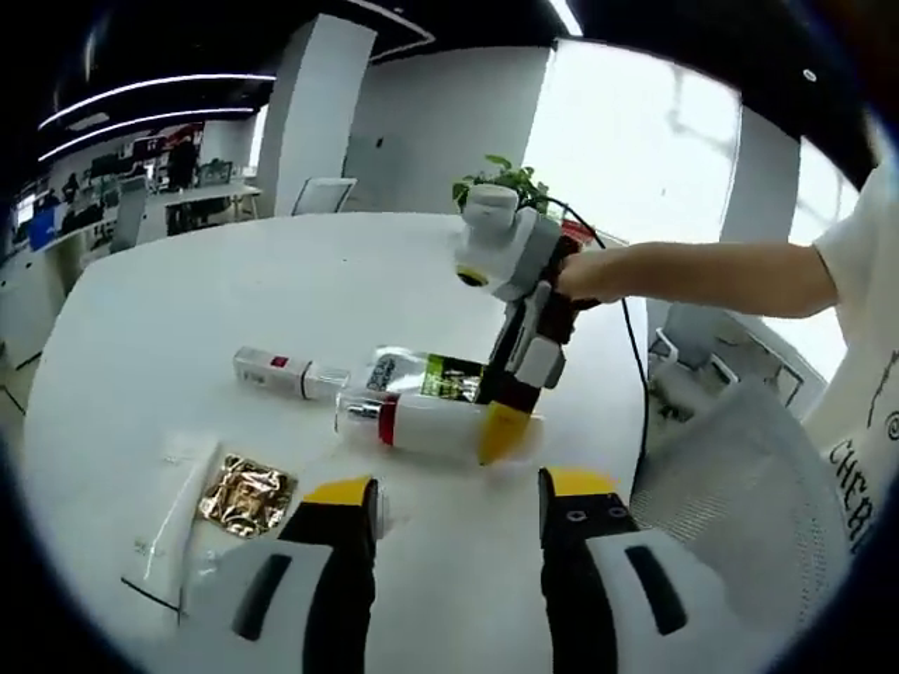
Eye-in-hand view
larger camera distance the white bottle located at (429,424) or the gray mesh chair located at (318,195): gray mesh chair
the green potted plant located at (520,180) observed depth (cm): 93.3
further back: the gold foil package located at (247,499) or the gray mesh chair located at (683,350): gray mesh chair
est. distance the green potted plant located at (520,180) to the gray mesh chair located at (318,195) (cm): 82.5
